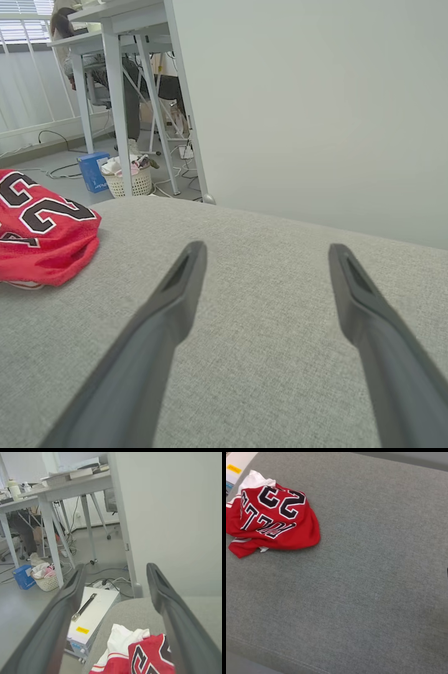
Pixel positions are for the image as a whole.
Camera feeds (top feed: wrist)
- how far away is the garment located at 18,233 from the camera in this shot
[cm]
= 37.1
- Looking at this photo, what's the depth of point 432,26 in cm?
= 37.9
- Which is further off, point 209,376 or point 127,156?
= point 127,156
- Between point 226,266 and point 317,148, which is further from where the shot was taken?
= point 317,148
